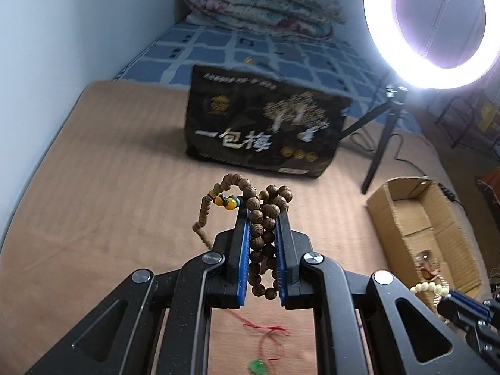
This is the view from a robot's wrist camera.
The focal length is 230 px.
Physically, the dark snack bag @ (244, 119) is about 23.3 cm in length.
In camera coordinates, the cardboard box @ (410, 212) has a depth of 37.9 cm.
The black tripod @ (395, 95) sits 33.0 cm from the camera.
